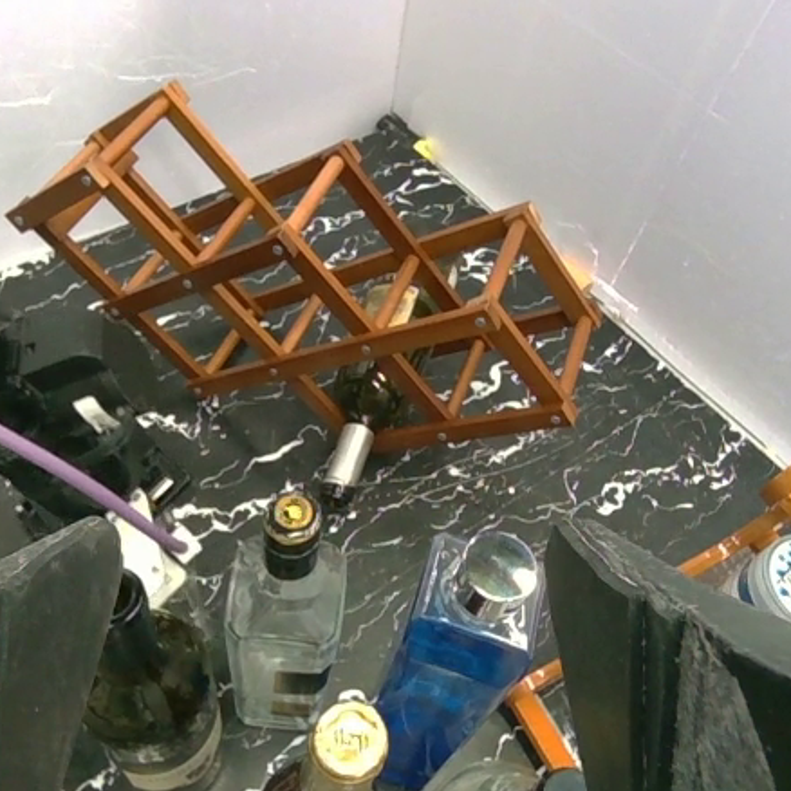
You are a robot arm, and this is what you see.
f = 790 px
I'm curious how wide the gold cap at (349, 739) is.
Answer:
0.027 m.
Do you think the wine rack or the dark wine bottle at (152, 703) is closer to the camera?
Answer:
The dark wine bottle.
